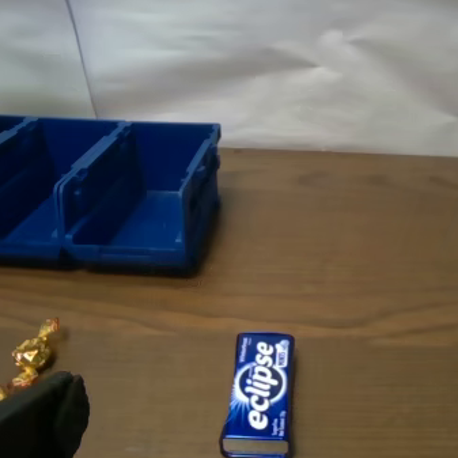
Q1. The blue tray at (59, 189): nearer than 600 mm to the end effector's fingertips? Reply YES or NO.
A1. YES

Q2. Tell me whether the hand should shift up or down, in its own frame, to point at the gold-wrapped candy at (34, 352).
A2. down

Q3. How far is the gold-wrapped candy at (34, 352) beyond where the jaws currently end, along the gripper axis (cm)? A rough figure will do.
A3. 14 cm

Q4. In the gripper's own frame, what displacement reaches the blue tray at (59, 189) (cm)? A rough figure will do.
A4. left: 19 cm / down: 5 cm / forward: 24 cm

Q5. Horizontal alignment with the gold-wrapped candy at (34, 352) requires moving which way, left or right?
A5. left

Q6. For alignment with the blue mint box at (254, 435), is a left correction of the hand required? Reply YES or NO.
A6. YES

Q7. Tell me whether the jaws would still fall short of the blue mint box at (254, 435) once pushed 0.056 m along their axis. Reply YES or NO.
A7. YES

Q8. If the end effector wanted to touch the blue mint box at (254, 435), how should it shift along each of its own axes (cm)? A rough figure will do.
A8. left: 2 cm / down: 13 cm / forward: 9 cm

